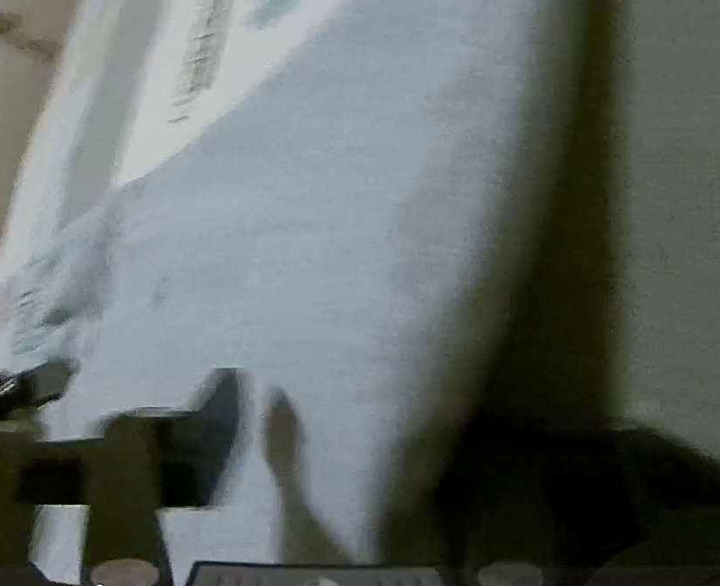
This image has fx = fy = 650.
what depth is the spot at pixel [661, 466] at Answer: 82 mm
What distance is the spot at pixel [493, 221] from the camera at? Answer: 123 mm
Work out how far the spot at pixel [41, 462] is from the camera's viewpoint. Answer: 81 mm
Compute the depth of the spot at pixel [96, 39] in camera coordinates. Answer: 748 mm
Depth to the spot at pixel [645, 15], please. Answer: 124 mm
